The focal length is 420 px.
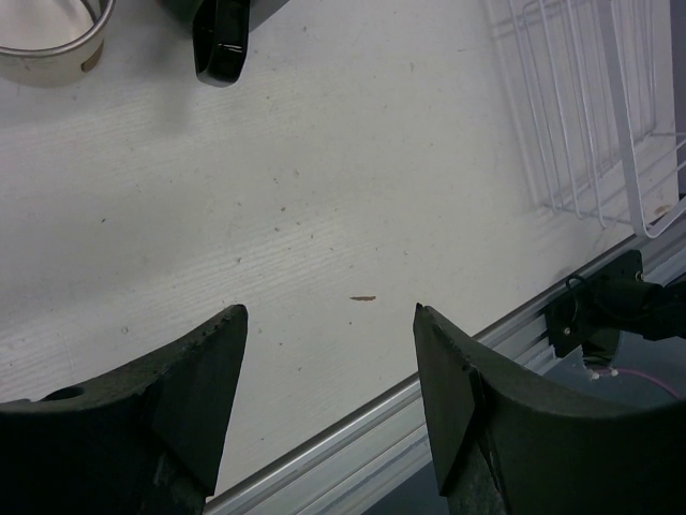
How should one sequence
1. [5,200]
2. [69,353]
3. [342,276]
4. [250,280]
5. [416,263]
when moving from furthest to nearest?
[416,263], [342,276], [250,280], [69,353], [5,200]

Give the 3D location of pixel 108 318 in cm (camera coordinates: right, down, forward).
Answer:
(-15.3, 3.6, 26.4)

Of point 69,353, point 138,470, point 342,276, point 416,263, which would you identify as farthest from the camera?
point 416,263

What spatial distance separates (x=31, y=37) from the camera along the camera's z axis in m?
0.23

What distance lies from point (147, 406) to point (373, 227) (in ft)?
0.97

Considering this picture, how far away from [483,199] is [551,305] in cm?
16.4

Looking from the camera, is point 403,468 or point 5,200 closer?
point 5,200

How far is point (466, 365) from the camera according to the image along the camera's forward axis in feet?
0.29

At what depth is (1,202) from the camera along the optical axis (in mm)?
231

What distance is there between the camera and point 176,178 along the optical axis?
0.902ft

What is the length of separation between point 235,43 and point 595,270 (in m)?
0.52

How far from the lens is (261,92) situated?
0.30 meters

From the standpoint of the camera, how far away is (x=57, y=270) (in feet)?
0.81

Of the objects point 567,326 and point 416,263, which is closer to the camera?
point 416,263

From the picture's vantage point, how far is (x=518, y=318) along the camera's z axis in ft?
1.53

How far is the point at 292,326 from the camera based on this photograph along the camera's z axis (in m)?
0.33

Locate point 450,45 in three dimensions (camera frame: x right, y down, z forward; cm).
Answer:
(9.2, -19.6, 37.8)

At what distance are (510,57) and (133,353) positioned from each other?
431mm

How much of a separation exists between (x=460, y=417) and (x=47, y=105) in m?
0.27

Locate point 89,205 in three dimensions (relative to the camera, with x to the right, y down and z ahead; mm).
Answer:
(-158, -34, 251)

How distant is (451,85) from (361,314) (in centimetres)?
22.6

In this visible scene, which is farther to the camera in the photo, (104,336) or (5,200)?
(104,336)

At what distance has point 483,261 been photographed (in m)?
0.43
